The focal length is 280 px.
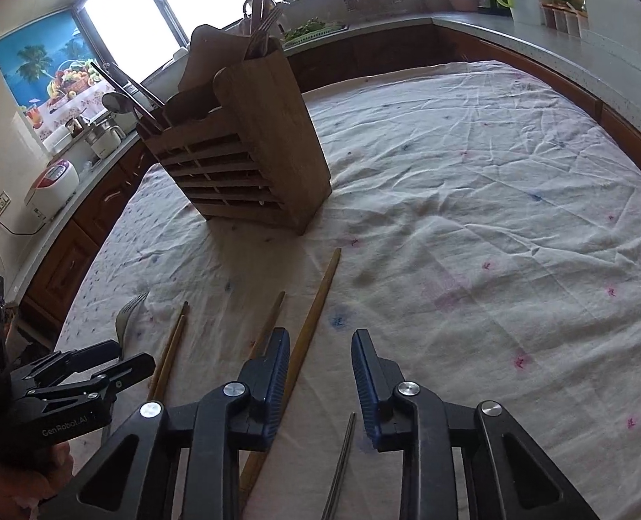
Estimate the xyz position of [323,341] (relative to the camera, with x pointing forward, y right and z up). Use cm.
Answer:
(15.8, 0.2, -4.7)

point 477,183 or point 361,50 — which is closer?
point 477,183

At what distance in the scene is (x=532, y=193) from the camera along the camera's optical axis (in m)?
0.165

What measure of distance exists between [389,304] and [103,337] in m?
0.298

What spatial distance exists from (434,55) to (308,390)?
1.246m

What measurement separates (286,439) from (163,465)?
90mm

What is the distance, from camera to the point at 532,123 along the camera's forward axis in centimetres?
21.3

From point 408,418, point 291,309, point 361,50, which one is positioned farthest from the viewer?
point 361,50

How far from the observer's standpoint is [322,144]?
12.12 inches

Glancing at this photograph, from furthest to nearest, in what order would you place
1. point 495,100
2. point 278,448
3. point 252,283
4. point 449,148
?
point 495,100, point 449,148, point 252,283, point 278,448

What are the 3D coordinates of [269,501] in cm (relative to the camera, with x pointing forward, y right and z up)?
(10.5, -2.6, -12.6)

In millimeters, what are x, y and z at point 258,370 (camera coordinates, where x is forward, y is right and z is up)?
(89, -21, -38)

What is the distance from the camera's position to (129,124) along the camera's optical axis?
131.0cm

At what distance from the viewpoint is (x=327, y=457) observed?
115 mm

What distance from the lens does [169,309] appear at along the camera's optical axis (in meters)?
0.222

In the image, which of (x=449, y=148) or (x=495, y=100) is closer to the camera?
(x=449, y=148)

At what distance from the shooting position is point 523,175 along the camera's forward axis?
179mm

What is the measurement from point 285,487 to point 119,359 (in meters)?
0.200

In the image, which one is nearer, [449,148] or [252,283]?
[252,283]

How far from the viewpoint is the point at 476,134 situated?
9.10 inches

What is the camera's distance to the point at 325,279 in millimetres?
184

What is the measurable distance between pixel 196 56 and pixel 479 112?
0.303 meters

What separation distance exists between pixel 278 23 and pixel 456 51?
3.256 feet
